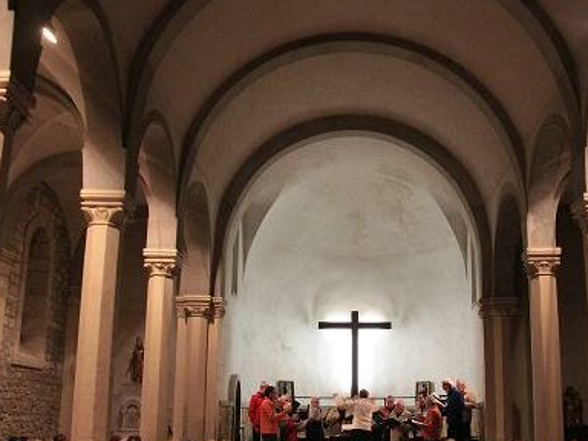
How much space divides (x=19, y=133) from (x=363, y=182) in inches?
485

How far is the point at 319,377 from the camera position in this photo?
2718 cm

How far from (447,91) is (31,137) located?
7893 millimetres

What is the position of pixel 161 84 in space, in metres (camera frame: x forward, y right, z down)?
(12.28, -1.99, -2.05)

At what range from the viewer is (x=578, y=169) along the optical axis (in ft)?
33.6

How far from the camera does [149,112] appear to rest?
1170cm

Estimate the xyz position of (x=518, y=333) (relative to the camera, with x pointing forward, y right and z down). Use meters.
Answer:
(17.73, 5.02, 2.52)

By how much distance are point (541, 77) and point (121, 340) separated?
43.7 ft

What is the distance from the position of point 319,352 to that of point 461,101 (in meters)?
14.0

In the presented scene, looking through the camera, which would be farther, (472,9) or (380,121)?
(380,121)

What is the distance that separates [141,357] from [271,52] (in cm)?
989

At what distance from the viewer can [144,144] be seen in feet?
42.8

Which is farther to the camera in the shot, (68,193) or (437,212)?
(437,212)

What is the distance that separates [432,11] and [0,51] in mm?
7879

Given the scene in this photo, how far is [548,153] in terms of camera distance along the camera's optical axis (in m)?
13.0

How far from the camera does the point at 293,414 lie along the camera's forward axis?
1727cm

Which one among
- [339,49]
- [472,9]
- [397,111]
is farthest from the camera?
[397,111]

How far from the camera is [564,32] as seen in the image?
34.4 ft

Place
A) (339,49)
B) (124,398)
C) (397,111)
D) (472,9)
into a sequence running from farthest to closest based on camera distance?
1. (124,398)
2. (397,111)
3. (339,49)
4. (472,9)

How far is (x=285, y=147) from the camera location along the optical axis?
1817cm

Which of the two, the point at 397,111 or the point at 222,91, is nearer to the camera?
the point at 222,91

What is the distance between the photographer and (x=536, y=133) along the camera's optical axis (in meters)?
12.8

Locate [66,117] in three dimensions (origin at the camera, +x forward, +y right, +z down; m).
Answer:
(14.75, -4.08, -1.86)
